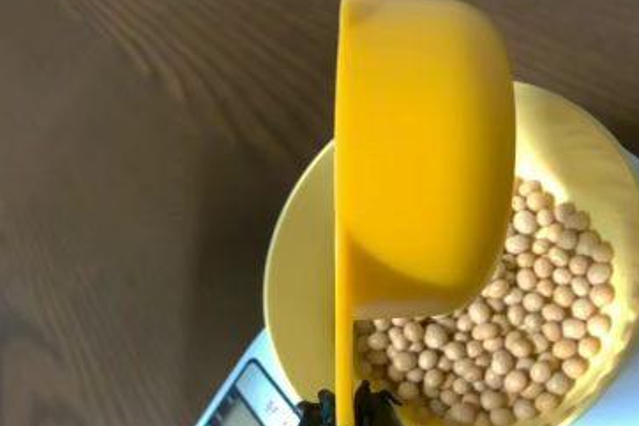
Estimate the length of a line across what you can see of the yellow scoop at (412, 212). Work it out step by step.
Actual size ≈ 3.0 cm
Edge pixels: (335, 211), (506, 215)
Size in pixels = sqrt((506 - 335)^2 + (215 - 211)^2) = 171 px
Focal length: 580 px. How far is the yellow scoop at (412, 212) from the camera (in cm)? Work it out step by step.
Depth = focal length * actual size / size in pixels = 580 * 3.0 / 171 = 10.2 cm
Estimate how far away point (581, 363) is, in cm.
17.0
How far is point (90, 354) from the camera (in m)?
0.36
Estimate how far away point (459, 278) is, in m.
0.10
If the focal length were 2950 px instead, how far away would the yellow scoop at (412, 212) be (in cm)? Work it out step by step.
Depth = focal length * actual size / size in pixels = 2950 * 3.0 / 171 = 51.8 cm
